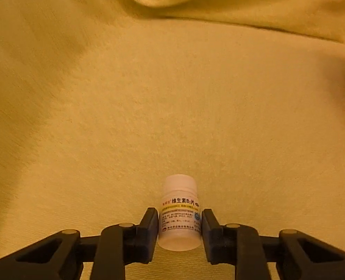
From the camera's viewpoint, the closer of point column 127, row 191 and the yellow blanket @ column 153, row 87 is point column 127, row 191.
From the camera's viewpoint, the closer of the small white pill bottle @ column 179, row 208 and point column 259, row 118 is the small white pill bottle @ column 179, row 208.
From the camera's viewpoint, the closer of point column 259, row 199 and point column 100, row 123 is point column 259, row 199.
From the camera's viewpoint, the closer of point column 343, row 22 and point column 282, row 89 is point column 282, row 89.
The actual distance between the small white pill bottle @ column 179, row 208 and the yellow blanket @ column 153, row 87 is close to 0.149 m.
